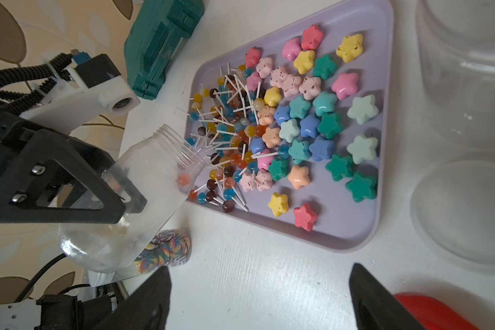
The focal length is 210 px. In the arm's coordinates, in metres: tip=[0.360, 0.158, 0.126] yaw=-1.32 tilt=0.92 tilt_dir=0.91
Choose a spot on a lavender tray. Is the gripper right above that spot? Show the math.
Lavender tray: at (341, 229)
Where the gripper would land: (336, 246)
Offset right in the picture ≈ 0.003 m
Offset up in the picture ≈ 0.014 m
Picture right, in the arm's axes = (cos(yaw), sin(yaw)) = (cos(-1.32), sin(-1.32)) = (0.248, -0.969)
Picture up, in the arm's axes = (-sin(yaw), cos(yaw)) = (0.969, 0.248)
Move = offset right × picture right + offset up × picture up = 0.003 × (0.248, -0.969) + 0.014 × (0.969, 0.248) = (0.014, 0.001) m
Goal = tip + move = (0.360, 0.158) + (0.014, 0.001) = (0.374, 0.159) m
Length of the move = √(0.014² + 0.001²) = 0.014 m
Lined up (within 0.02 m)? 0.014 < 0.02, so yes
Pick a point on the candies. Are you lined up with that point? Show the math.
Candies: at (271, 138)
Where the gripper would land: (336, 246)
Offset right in the picture ≈ -0.059 m
Offset up in the picture ≈ 0.103 m
Picture right, in the arm's axes = (cos(yaw), sin(yaw)) = (cos(-1.32), sin(-1.32)) = (0.248, -0.969)
Picture up, in the arm's axes = (-sin(yaw), cos(yaw)) = (0.969, 0.248)
Move = offset right × picture right + offset up × picture up = -0.059 × (0.248, -0.969) + 0.103 × (0.969, 0.248) = (0.085, 0.083) m
Goal = tip + move = (0.360, 0.158) + (0.085, 0.083) = (0.445, 0.241) m
Length of the move = √(0.085² + 0.083²) = 0.119 m
Lined up (within 0.02 m)? 0.119 ≥ 0.02, so no
